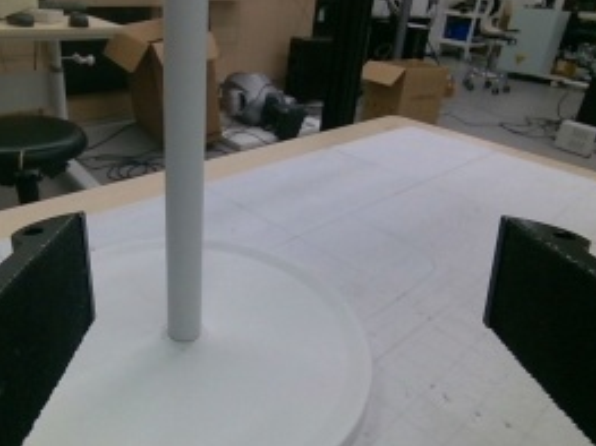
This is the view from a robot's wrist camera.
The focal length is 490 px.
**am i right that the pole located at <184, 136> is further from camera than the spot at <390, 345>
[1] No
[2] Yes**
1

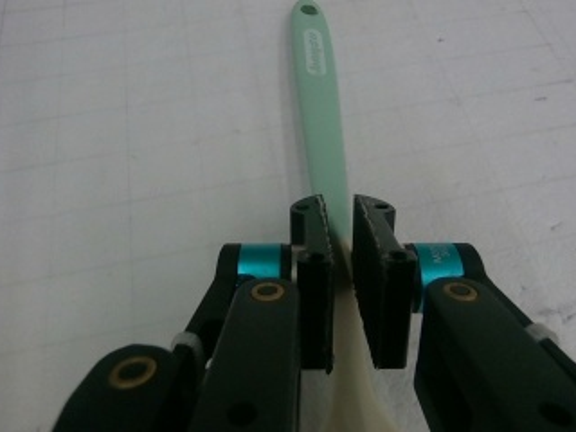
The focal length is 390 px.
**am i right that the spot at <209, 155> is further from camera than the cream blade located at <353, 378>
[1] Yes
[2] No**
1

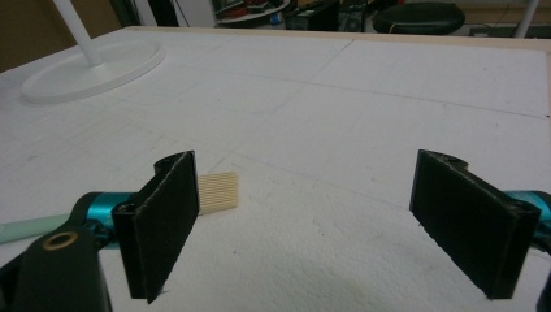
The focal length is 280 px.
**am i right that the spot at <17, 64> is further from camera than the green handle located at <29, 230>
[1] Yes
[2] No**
1

